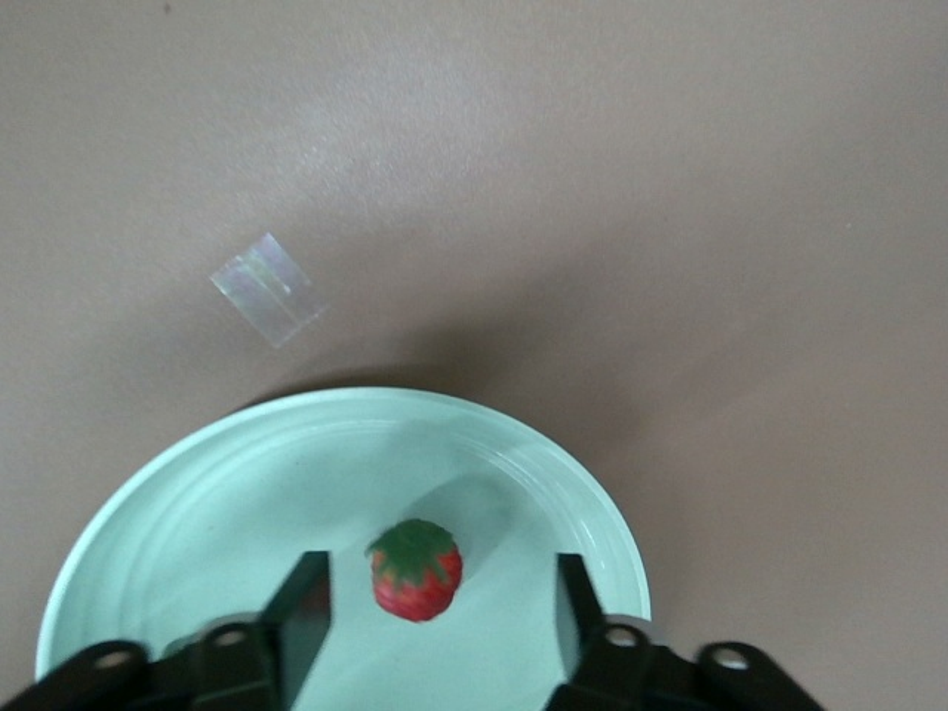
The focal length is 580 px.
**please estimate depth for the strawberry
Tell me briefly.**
The camera is separated from the strawberry by 185mm.

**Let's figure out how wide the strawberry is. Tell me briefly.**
The width across the strawberry works out to 29mm.

